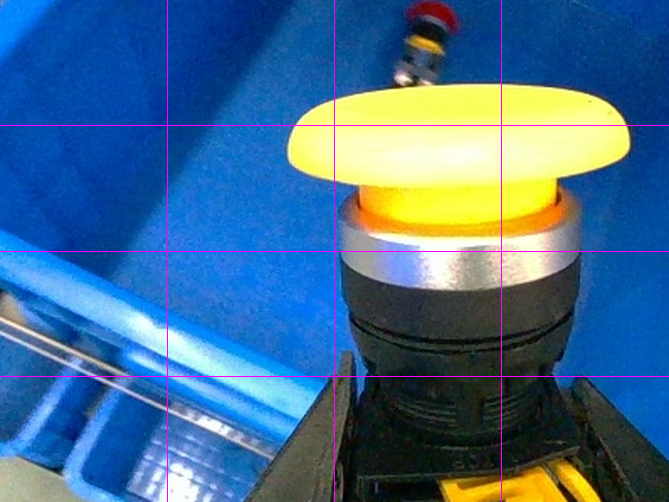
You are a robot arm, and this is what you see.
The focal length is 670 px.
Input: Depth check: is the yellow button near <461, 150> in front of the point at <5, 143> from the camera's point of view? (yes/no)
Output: yes
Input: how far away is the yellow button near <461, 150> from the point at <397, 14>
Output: About 48.1 centimeters apart.
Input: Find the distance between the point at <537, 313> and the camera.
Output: 7.5 centimeters, roughly.
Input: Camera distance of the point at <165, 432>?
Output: It's roughly 89.5 centimeters from the lens.
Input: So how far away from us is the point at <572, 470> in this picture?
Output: About 7.7 centimeters from the camera.
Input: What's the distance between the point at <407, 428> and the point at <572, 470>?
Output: 2.0 centimeters
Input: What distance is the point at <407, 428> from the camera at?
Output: Its depth is about 8.2 centimeters.
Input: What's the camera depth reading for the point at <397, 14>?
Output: Looks like 51.5 centimeters.
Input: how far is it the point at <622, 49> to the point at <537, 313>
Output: Looks like 52.1 centimeters.
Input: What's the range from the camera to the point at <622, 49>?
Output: That's 52.0 centimeters.
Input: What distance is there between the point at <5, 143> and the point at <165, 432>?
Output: Straight line: 66.3 centimeters.
